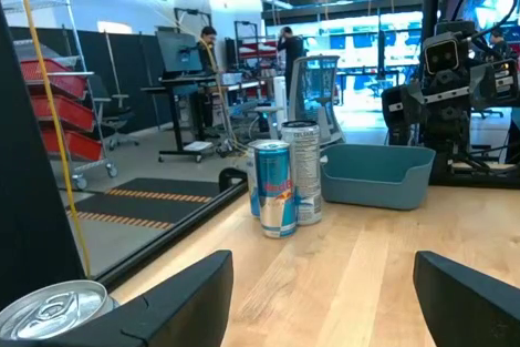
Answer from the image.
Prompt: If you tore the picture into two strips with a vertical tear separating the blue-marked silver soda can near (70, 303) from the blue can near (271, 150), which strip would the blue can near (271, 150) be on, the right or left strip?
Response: right

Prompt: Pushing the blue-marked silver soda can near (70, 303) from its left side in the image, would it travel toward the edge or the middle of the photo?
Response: the middle

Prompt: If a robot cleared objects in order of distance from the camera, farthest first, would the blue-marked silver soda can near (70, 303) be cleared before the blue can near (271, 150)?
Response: no

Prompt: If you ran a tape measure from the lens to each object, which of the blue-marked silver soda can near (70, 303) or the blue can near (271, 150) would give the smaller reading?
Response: the blue-marked silver soda can

